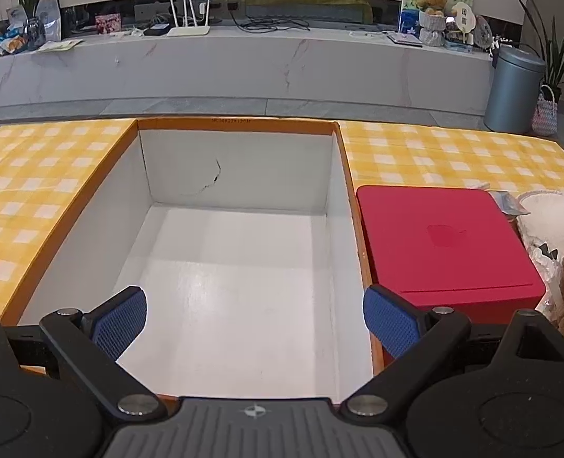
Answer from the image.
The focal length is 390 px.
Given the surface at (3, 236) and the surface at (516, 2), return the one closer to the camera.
surface at (3, 236)
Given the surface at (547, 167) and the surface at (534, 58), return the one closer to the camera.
surface at (547, 167)
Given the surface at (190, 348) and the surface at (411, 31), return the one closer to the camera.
surface at (190, 348)
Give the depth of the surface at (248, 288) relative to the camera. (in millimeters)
375
